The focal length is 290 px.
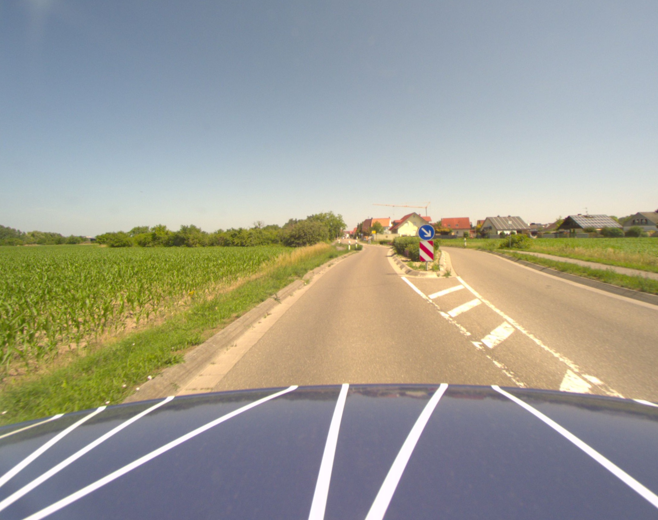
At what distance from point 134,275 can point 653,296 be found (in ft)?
59.7

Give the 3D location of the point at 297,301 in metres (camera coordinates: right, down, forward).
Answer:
(-0.82, 1.09, 8.08)

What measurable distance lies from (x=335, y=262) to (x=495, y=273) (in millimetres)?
9657

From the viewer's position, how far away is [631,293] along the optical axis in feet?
21.9

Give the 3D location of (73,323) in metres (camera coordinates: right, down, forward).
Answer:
(-5.10, 1.24, 6.29)

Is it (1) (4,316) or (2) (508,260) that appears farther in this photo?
(2) (508,260)

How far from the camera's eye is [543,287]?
8.61 m

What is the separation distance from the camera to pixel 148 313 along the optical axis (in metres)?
8.30

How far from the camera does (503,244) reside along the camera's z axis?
3201cm

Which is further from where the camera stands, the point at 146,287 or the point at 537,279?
the point at 146,287

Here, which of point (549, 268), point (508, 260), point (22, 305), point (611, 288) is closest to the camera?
point (611, 288)

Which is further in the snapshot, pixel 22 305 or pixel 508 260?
pixel 508 260

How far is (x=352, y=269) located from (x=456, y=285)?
628cm

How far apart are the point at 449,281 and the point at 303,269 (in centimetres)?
618

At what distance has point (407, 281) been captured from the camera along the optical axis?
10164 mm

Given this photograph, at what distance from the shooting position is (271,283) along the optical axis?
10268 mm

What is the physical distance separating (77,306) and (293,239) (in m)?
62.1

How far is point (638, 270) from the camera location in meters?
11.5

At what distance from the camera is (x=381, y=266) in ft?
50.2

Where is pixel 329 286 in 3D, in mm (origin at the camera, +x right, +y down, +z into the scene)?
(33, 887, 10062)

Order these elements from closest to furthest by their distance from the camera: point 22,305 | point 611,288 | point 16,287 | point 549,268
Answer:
point 611,288
point 22,305
point 549,268
point 16,287

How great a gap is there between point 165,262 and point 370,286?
60.7 ft

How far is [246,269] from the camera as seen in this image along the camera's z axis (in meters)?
16.3
